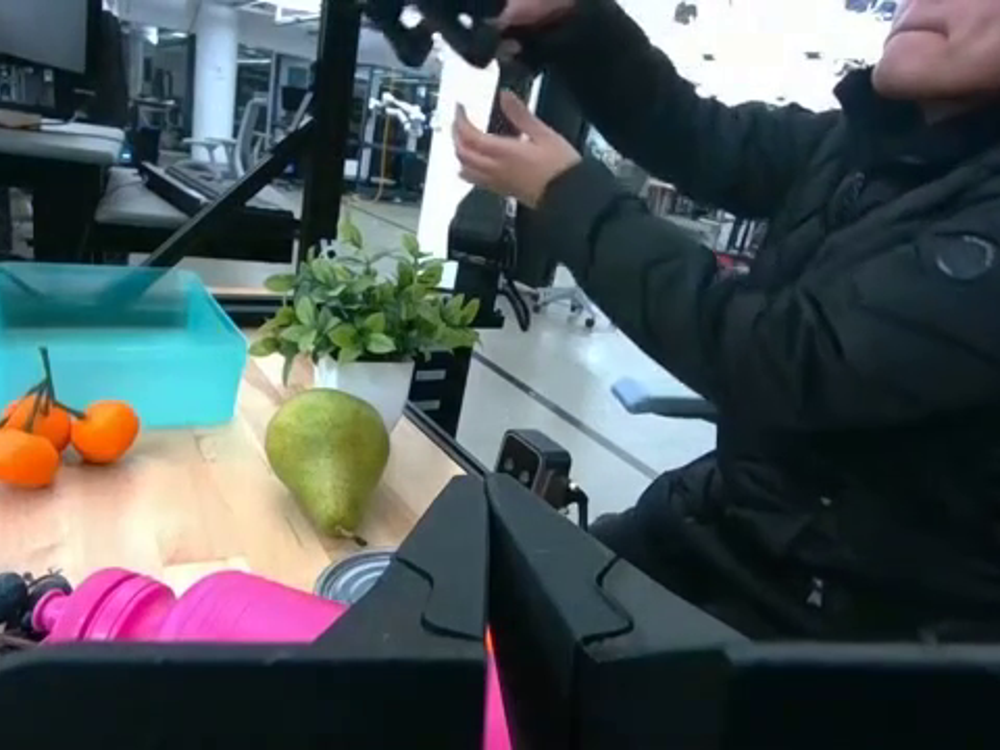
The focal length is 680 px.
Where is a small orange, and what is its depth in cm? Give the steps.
Location: (105, 434)
Endpoints: (80, 455), (129, 407)
Apparent size = √((129 - 80)² + (455 - 407)²) = 69 px
Actual size ≈ 4.3 cm
Distance from the camera = focal length × actual size / apparent size = 680 × 4.3 / 69 = 42.4 cm
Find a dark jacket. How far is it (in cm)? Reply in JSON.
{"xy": [882, 355], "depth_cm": 43.6}
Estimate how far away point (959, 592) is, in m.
0.496
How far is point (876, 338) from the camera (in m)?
0.437
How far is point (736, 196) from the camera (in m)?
0.632
